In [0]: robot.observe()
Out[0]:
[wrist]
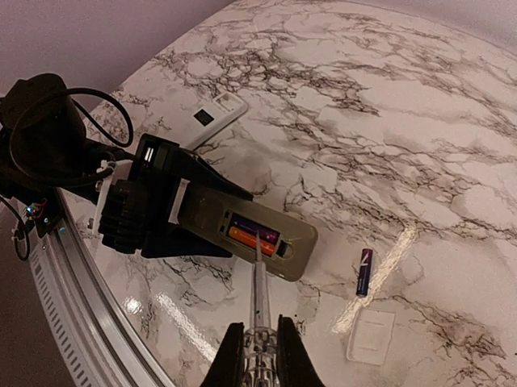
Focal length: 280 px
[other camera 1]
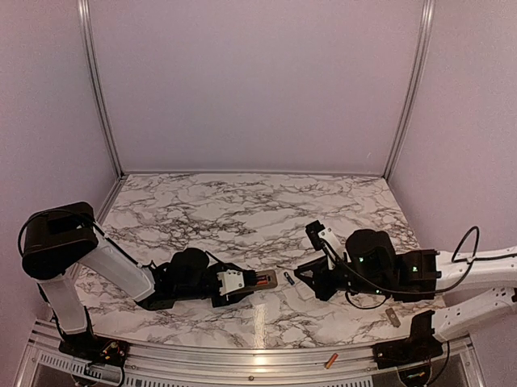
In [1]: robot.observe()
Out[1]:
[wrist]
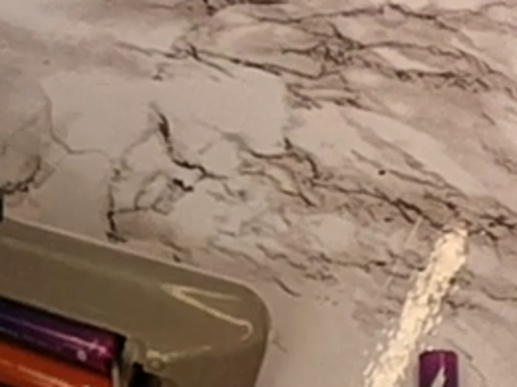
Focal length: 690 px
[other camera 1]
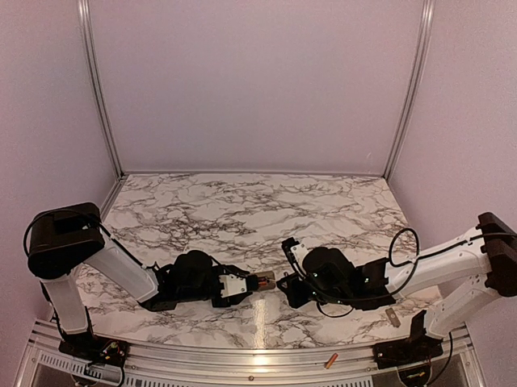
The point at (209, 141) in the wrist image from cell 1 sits 206 millimeters from the camera.
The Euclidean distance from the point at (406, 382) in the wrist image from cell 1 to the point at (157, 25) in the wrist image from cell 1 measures 141 millimeters.
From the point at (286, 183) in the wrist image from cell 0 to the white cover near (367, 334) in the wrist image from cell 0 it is 179 millimeters.
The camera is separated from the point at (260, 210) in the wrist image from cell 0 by 223 millimeters.
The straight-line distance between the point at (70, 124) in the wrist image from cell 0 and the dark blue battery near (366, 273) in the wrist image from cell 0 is 274 millimeters.
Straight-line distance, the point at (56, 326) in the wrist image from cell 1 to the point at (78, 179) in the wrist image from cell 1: 77 millimeters.
